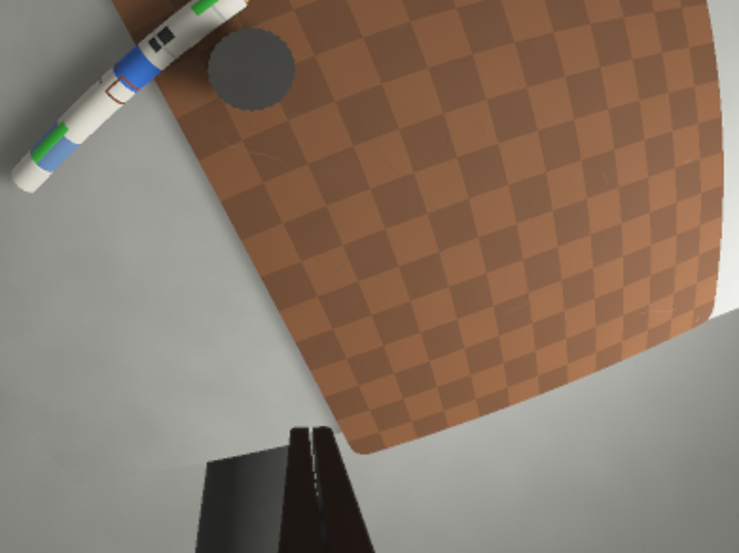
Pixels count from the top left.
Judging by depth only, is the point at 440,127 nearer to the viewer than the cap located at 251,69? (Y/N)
N

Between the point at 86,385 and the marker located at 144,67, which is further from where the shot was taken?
the point at 86,385

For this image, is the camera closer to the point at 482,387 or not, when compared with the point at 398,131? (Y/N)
N

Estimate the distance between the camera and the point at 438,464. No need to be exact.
1328 mm

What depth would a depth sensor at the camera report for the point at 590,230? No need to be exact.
231 mm

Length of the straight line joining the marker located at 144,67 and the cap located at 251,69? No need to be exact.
41 mm

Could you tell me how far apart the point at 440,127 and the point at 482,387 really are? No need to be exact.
148 mm

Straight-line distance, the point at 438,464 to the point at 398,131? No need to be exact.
1297 mm

